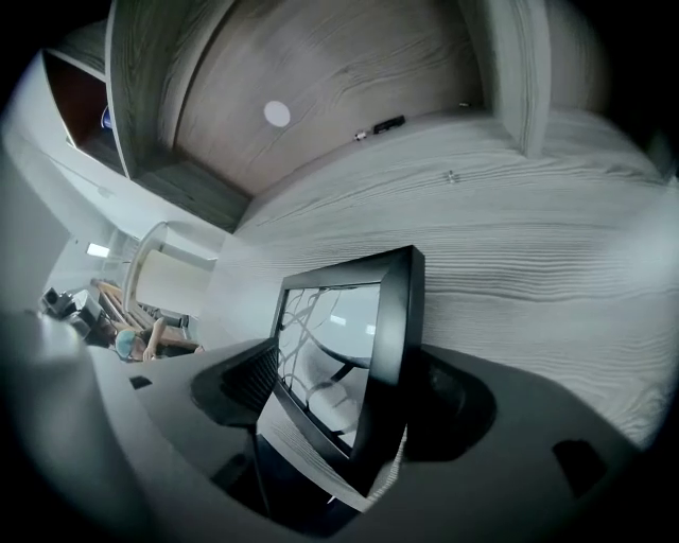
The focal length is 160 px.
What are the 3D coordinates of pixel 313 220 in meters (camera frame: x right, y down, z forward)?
(-0.033, -0.065, 0.215)

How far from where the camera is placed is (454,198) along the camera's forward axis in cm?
11.2

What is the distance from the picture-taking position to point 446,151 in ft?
0.424

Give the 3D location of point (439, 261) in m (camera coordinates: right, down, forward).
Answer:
(0.076, -0.004, 0.106)

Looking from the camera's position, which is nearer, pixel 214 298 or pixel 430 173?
pixel 430 173

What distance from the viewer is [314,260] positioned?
184 millimetres

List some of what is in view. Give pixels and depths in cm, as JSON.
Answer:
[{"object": "pen", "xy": [378, 128], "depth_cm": 20.0}]

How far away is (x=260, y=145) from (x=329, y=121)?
16.4 cm

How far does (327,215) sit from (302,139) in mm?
193

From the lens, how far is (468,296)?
8.7 cm

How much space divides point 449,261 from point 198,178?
590 mm

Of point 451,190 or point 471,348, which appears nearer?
point 471,348

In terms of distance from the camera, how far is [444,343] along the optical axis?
3.42 inches

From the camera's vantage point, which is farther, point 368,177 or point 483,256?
point 368,177

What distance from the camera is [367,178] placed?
0.182m

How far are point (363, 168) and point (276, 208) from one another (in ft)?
0.654

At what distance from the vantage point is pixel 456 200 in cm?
11.1

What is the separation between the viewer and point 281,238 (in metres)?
0.249
